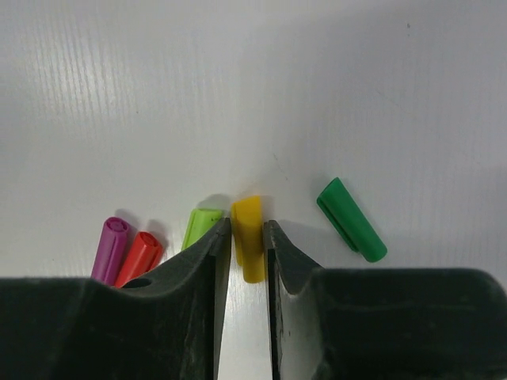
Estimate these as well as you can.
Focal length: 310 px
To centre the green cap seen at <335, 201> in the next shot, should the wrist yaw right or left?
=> right
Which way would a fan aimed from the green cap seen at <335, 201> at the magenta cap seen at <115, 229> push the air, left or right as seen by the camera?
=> left
